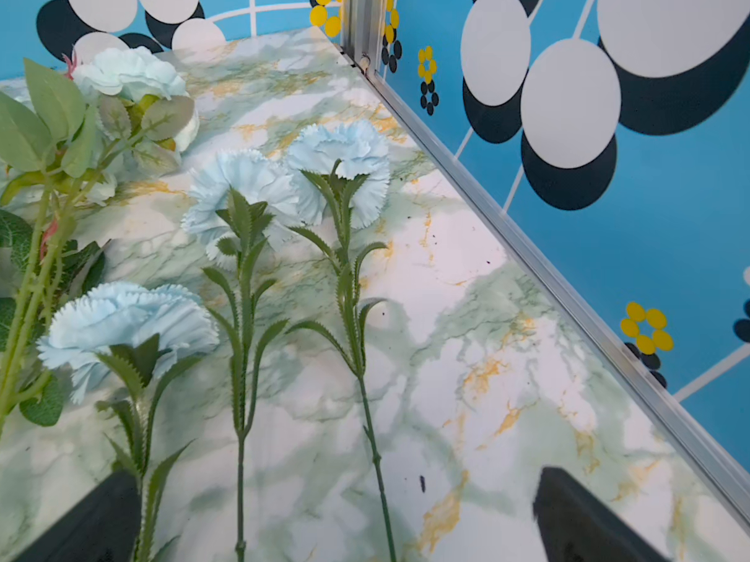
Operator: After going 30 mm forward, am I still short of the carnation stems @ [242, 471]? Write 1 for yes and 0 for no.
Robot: 1
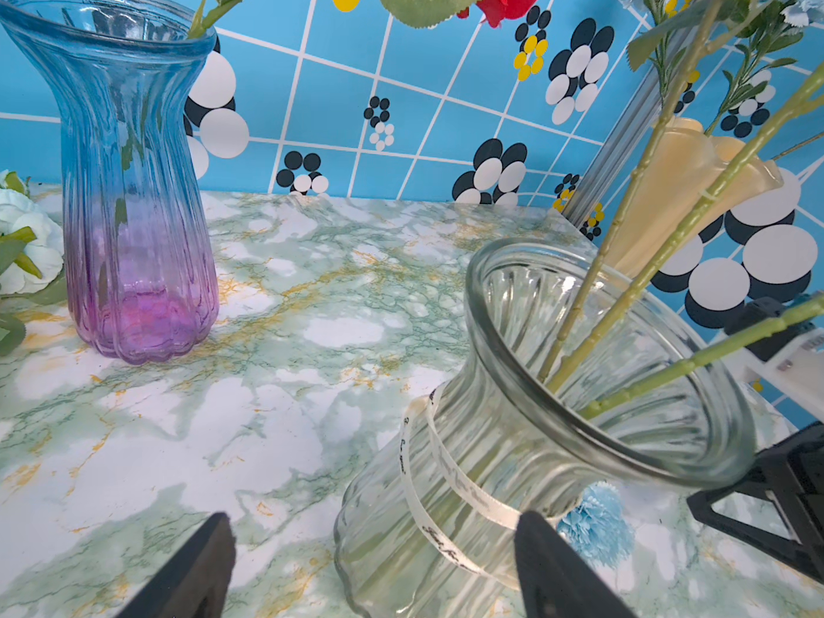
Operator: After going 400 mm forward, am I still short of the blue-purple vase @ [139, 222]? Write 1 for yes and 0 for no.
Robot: 0
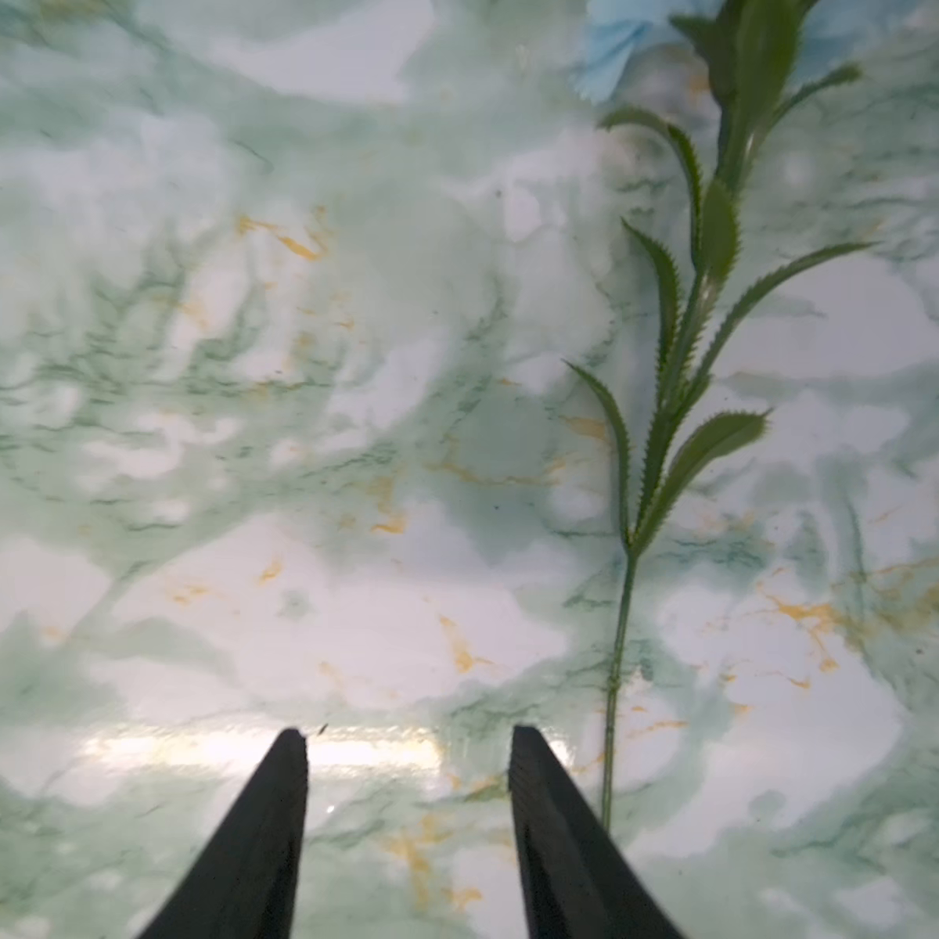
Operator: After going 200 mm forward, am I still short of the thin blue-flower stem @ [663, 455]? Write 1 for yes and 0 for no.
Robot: 0
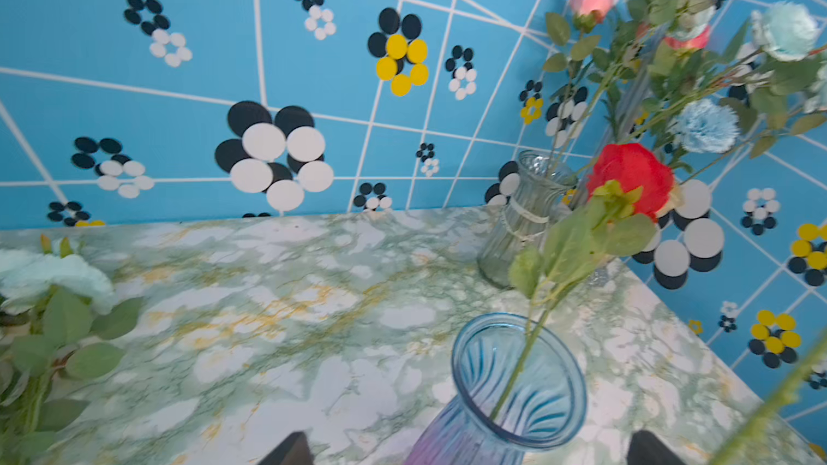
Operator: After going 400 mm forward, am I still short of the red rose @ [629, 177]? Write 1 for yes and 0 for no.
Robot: 0
